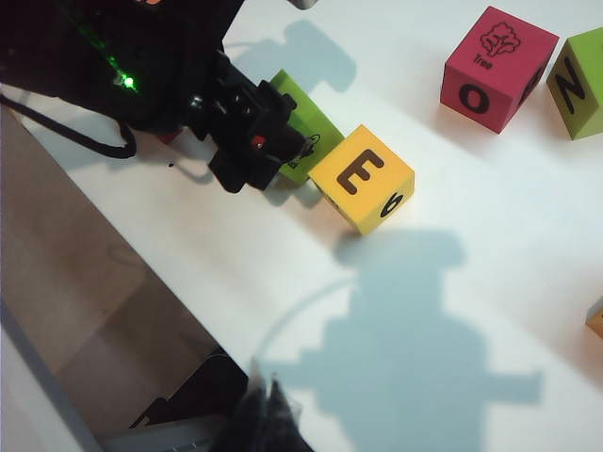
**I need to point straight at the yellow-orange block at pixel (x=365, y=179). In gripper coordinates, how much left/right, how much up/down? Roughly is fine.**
Go 4cm to the right and 4cm down.

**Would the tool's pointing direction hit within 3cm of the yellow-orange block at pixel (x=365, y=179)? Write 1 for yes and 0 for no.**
0

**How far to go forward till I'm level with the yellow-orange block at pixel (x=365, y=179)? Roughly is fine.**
About 19cm along the axis.

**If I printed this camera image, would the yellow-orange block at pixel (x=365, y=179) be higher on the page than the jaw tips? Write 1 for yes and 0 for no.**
1.

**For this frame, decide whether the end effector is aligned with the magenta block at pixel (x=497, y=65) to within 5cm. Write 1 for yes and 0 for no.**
0

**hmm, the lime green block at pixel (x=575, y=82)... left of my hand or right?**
Right, that's it.

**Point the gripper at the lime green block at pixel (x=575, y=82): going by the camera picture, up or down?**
It's up.

